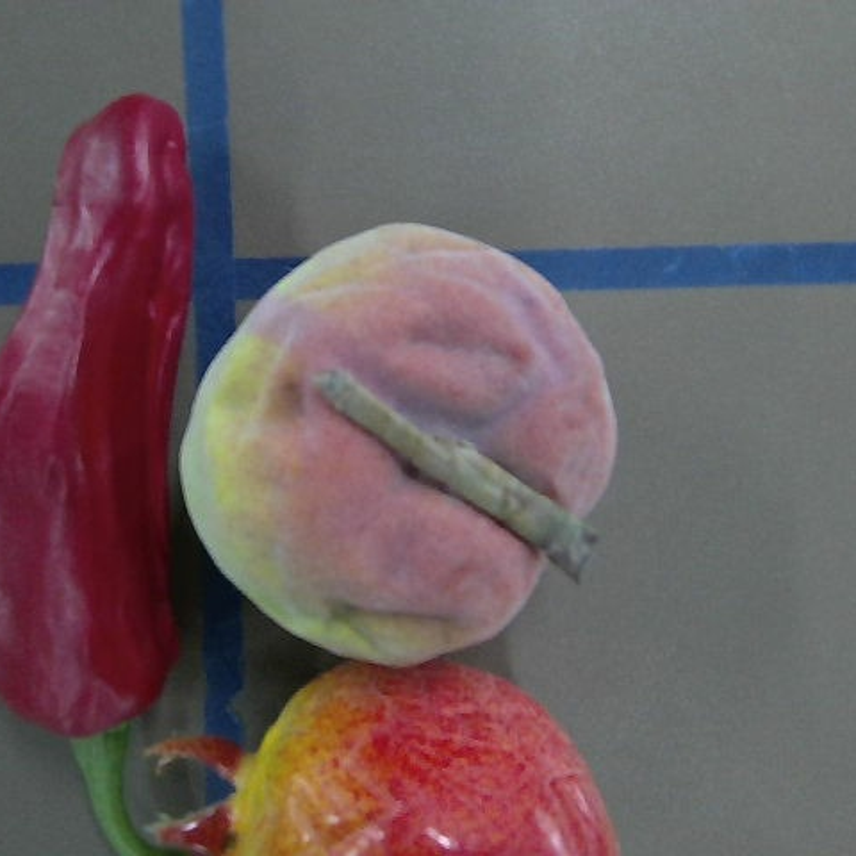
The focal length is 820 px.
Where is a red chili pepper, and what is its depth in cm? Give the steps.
Location: (66, 453)
Opposite edges: (64, 733), (87, 124)
Span in pixels = √((87 - 64)² + (733 - 124)²) = 609 px
True span ≈ 12.8 cm
Distance = focal length × true span / span in pixels = 820 × 12.8 / 609 = 17.2 cm
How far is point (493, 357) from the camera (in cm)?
13.5
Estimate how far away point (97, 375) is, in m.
0.17
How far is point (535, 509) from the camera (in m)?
0.14
